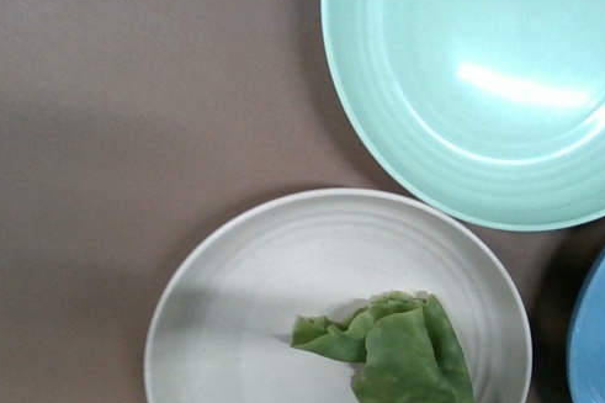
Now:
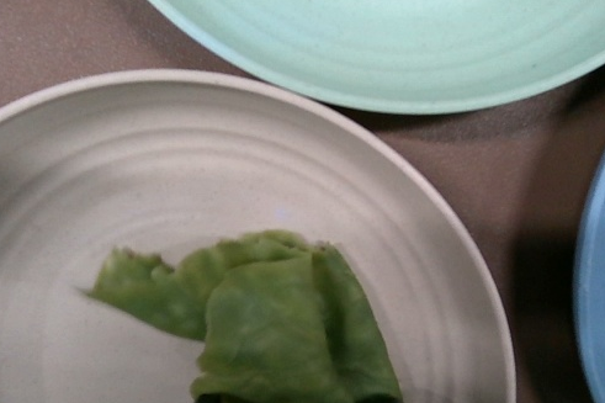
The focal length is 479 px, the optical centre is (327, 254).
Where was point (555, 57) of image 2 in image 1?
[581, 201]
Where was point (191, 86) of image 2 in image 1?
[378, 198]
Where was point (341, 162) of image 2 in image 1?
[449, 243]
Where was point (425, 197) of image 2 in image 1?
[497, 272]
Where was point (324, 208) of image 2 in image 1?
[431, 266]
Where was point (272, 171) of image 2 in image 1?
[404, 241]
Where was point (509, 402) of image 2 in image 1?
[523, 390]
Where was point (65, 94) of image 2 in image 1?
[306, 194]
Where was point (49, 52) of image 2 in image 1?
[273, 149]
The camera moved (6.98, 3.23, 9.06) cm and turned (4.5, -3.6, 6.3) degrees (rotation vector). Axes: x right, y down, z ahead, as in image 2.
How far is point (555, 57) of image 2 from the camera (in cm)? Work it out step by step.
Same point in image 1: (581, 201)
Lens distortion: small
With the camera's turn undone = (581, 201) rotated by (-4.5, 3.6, -6.3) degrees = (613, 208)
Disparity in y = 208 - 57 = 151 px
Pixels from centre = 208 - 254 = -46 px
Depth = (focal length * move down - pixels from centre * move ahead) / disparity = (479 * 3.23 - (-46) * 9.06) / 151 = (1547.17 - (-416.76)) / 151 = 1963.93 / 151 = 13.0 cm
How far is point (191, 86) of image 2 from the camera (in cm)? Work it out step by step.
Same point in image 1: (378, 198)
Lens distortion: small
With the camera's turn undone = (378, 198) rotated by (-4.5, 3.6, -6.3) degrees = (404, 229)
Disparity in x = 404 - 191 = 213 px
Pixels from centre = 404 - 327 = 77 px
Depth = (focal length * move right - pixels from centre * move ahead) / disparity = (479 * 6.98 - 77 * 9.06) / 213 = (3343.42 - 697.62) / 213 = 2645.8 / 213 = 12.4 cm
